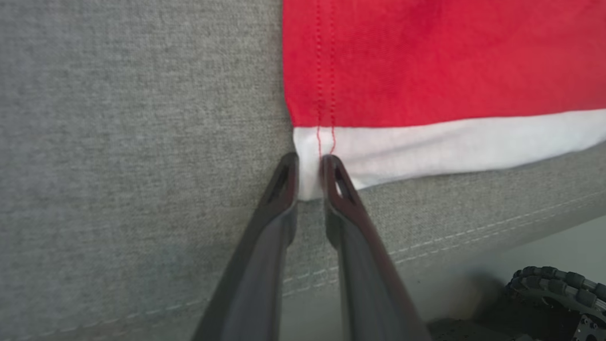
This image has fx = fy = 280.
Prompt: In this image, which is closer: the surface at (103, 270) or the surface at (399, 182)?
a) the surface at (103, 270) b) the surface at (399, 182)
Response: a)

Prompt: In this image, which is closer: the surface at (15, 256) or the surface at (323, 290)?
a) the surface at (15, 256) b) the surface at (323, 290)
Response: a)

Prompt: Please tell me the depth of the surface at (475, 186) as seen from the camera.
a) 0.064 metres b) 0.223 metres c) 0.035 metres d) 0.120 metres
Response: d)

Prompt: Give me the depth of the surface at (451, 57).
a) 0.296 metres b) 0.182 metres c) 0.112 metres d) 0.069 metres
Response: c)

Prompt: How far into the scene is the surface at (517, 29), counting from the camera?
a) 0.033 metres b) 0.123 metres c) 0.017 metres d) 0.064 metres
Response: b)

